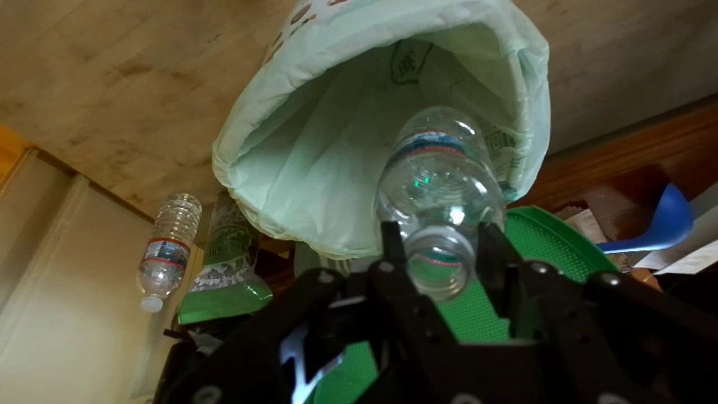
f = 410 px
Operator: Centring the bottle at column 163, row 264 horizontally in the frame: does it need to travel right or left? Answer in JSON.
Robot: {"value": "right"}
Operator: With respect to the image's vertical axis, is the bottle displaced down or up from the pale green bag at column 372, row 59? Answer in JSON.
Robot: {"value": "down"}
Operator: The pale green bag at column 372, row 59 is fixed in place; which horizontal direction should the bottle be shifted to reach it? Answer in JSON.
Robot: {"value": "right"}
